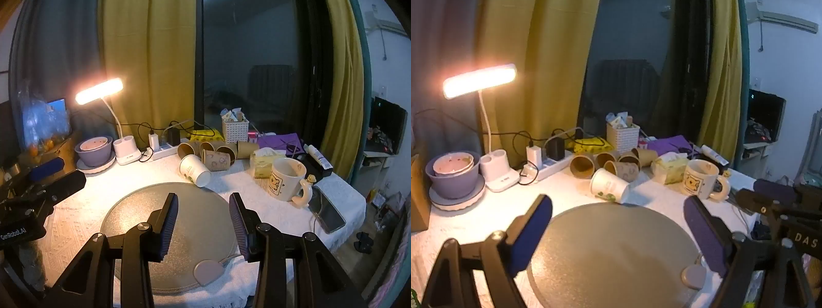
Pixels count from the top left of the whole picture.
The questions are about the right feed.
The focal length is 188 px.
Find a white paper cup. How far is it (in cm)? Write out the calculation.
Position in the image: (609, 186)
Opposite edges: (591, 178), (622, 196)
Span in pixels = √((622 - 591)² + (196 - 178)²) = 36 px
True span ≈ 8.4 cm
Depth = focal length × true span / span in pixels = 188 × 8.4 / 36 = 43.9 cm
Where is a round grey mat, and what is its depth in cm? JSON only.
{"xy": [615, 265], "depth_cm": 27.0}
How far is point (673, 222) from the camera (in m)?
0.382
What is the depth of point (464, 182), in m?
0.319
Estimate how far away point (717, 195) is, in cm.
44.9
